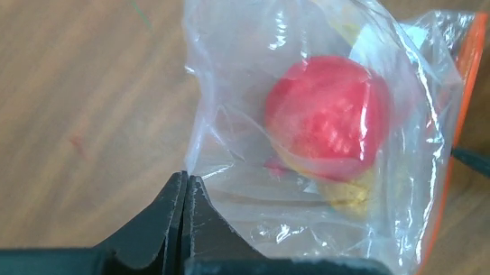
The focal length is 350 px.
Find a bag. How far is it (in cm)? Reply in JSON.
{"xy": [330, 183], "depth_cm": 27.8}
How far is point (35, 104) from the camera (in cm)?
31.4
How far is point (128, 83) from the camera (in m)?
0.302
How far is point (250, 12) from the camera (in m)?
0.286
